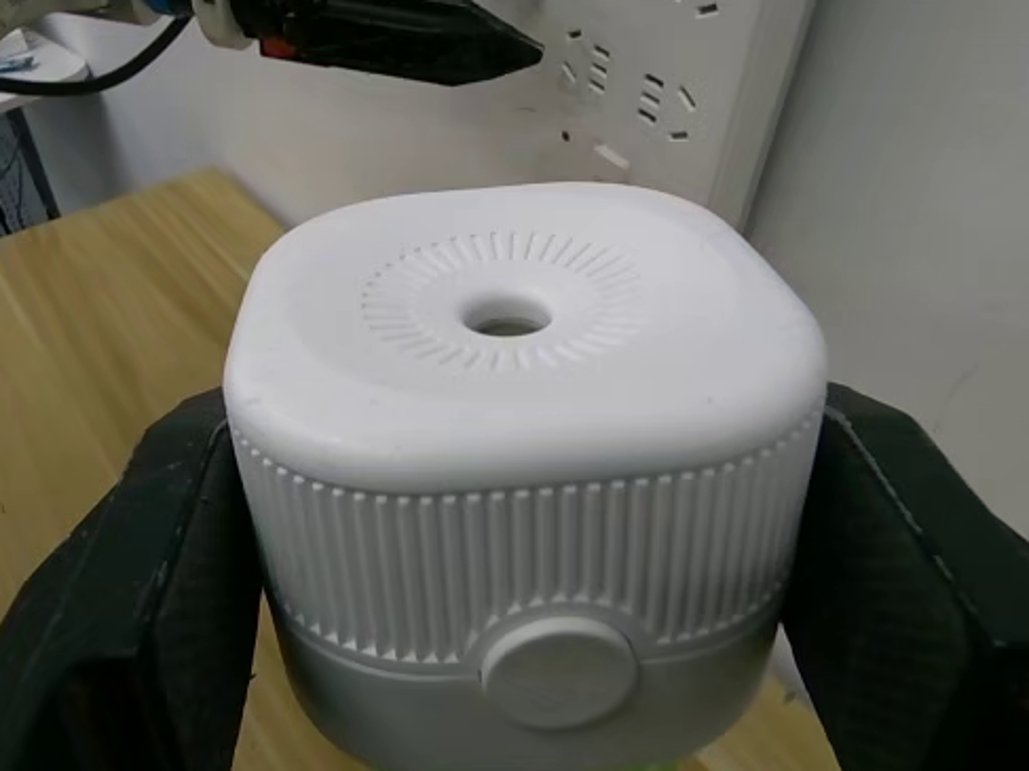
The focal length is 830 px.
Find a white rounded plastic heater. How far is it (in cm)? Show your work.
Location: (525, 406)
Edge pixels: (250, 505), (810, 461)
Span in the image = √((810 - 250)² + (505 - 461)²) = 562 px
Physical span ≈ 4.8 cm
Distance from the camera = focal length × physical span / span in the image = 830 × 4.8 / 562 = 7.1 cm
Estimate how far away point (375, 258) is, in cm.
9.0
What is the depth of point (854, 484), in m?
0.072
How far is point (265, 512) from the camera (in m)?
0.071
